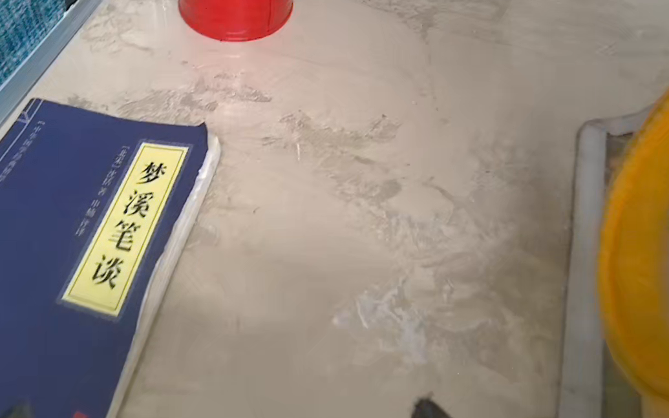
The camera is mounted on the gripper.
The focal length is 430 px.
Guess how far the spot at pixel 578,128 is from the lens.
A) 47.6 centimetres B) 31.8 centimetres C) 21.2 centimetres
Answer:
B
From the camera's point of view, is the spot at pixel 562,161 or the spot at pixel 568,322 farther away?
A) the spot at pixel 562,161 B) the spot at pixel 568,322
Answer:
A
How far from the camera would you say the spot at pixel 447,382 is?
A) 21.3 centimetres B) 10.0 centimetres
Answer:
A
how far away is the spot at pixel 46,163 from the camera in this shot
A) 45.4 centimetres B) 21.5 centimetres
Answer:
B
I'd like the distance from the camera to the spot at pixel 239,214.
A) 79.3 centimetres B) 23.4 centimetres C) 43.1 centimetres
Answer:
B
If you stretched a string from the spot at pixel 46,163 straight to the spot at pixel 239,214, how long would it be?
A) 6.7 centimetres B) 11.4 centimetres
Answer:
B
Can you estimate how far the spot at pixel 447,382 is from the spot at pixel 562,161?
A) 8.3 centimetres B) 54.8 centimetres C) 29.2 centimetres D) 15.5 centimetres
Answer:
D
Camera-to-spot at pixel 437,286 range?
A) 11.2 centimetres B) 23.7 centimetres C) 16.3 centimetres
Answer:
B
